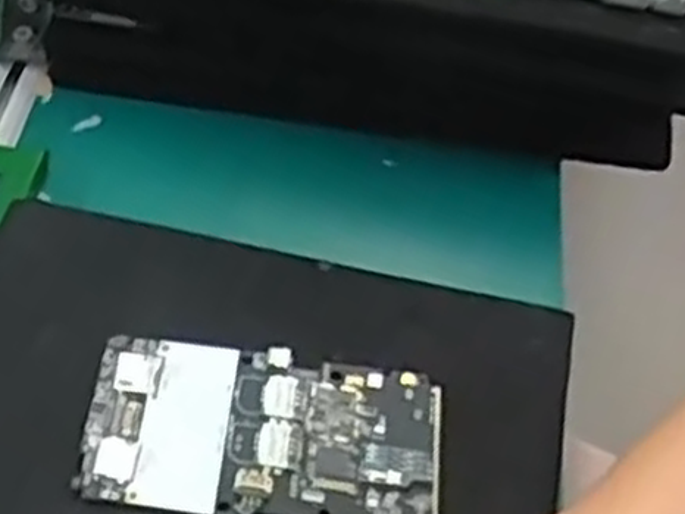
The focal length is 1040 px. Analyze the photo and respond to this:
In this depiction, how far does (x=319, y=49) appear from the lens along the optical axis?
1.728 feet

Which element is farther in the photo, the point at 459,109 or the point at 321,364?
the point at 459,109

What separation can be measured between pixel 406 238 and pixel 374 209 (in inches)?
0.98

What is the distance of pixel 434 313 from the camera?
0.436 metres

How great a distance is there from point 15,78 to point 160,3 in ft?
0.382

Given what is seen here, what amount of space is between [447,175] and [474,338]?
156 millimetres

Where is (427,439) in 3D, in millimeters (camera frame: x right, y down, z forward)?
(29, 66, 399)

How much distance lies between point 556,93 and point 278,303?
18.0 cm

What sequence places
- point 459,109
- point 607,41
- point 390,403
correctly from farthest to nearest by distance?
point 459,109
point 607,41
point 390,403

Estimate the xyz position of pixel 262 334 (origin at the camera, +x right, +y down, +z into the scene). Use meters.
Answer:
(-0.032, 0.031, 0.423)

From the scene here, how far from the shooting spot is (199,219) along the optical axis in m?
0.593

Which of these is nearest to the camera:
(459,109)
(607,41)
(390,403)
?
(390,403)

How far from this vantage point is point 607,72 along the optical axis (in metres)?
0.500

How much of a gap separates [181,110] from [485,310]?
22.7cm

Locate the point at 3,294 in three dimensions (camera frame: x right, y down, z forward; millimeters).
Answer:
(-145, 17, 437)

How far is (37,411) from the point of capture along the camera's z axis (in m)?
0.401

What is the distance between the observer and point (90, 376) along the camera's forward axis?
16.16 inches

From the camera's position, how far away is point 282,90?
55.4 cm

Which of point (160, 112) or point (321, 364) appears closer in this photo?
point (321, 364)

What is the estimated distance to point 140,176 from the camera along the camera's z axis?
0.584 meters

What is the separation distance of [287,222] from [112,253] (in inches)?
6.24

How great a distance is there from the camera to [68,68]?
23.03 inches

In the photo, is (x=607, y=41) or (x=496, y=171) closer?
(x=607, y=41)
